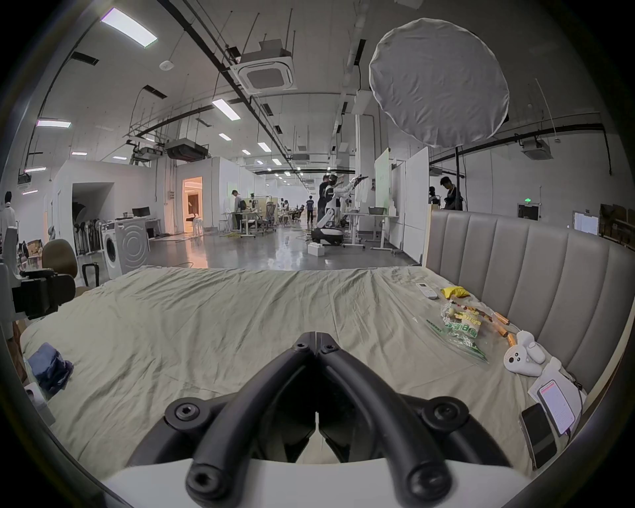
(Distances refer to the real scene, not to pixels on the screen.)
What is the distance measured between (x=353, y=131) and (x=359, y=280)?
7106 mm

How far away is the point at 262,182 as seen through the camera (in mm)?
7496

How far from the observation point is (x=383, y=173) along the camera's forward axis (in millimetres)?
3741

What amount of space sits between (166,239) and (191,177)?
2.698 m

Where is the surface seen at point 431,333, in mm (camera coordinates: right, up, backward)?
(325, -227, -441)

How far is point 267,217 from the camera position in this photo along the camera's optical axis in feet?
20.197

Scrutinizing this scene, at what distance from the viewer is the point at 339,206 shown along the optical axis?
162.57 inches

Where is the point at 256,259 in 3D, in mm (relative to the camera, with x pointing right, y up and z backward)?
(-1063, -96, -3145)

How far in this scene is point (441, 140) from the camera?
0.855 meters

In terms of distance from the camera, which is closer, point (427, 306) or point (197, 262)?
point (427, 306)

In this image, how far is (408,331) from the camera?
46.8 centimetres

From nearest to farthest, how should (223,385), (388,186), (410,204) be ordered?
(223,385)
(410,204)
(388,186)

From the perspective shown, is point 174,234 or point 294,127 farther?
point 294,127

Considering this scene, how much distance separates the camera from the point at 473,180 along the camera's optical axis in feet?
18.201

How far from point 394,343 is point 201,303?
2.161ft

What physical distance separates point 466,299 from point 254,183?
27.282ft

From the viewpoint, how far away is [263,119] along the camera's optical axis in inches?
217.78

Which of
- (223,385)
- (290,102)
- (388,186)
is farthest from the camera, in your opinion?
(290,102)

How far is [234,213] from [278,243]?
236.9 centimetres

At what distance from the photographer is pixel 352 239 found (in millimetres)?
4286

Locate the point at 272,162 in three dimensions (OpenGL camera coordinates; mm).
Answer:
(-1912, 3875, -7223)

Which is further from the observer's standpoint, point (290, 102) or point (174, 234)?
point (174, 234)

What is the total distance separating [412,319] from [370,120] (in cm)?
671.0
